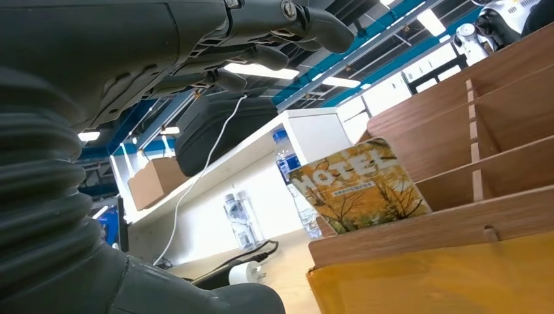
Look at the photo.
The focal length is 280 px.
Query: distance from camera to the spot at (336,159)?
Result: 123 millimetres.
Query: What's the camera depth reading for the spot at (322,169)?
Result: 129 millimetres.
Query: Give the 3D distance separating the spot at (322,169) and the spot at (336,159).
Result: 9 millimetres.
